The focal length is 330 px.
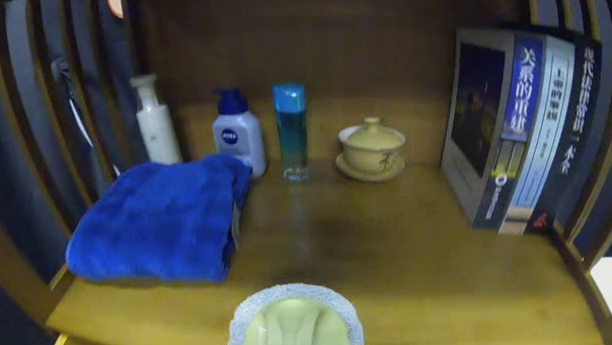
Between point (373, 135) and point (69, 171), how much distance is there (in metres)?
0.363

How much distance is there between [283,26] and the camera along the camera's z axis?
0.411 m

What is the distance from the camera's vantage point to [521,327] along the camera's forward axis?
7.55 inches

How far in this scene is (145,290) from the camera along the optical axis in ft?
0.856

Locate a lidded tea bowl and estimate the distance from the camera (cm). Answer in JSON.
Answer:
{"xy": [372, 148], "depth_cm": 39.2}

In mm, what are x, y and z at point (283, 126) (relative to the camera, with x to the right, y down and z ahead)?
(-28, -67, 406)

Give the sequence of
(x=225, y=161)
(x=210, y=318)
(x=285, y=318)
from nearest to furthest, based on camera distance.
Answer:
(x=285, y=318) < (x=210, y=318) < (x=225, y=161)

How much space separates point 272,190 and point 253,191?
2.4 cm

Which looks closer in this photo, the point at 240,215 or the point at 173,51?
the point at 240,215

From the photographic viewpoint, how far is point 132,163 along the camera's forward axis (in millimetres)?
416

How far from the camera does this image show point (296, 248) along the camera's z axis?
0.309 metres

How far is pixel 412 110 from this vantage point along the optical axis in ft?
1.461

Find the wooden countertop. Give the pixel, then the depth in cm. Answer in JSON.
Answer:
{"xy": [432, 287], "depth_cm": 24.7}

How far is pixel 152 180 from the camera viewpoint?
13.80 inches

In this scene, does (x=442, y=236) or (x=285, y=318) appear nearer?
(x=285, y=318)

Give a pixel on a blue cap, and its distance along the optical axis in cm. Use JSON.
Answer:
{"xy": [230, 104], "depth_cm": 40.3}

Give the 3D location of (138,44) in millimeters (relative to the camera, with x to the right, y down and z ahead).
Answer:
(-246, -244, 418)

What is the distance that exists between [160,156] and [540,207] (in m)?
0.482

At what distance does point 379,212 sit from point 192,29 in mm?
392

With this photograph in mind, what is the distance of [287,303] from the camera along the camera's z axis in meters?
0.145

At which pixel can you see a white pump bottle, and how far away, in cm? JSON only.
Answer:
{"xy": [156, 122], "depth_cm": 40.6}

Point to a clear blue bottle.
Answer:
(292, 131)

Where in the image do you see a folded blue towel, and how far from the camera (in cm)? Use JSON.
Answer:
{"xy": [163, 220], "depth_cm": 27.5}
